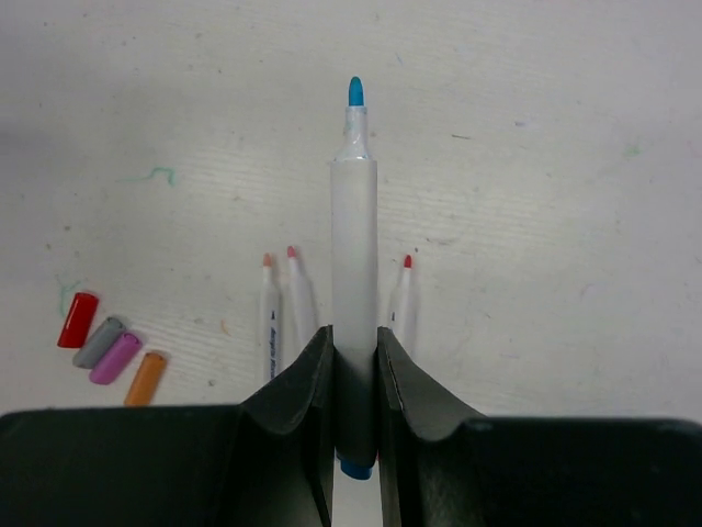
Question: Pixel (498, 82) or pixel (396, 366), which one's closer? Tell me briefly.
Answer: It looks like pixel (396, 366) is nearer.

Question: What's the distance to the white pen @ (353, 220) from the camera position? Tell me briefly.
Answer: It's about 4 inches away.

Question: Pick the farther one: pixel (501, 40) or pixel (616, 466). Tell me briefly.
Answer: Pixel (501, 40) is the farther one.

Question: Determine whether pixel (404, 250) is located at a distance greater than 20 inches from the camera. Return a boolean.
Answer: False

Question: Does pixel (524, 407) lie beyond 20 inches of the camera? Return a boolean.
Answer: False

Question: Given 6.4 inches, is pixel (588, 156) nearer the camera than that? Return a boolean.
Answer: False

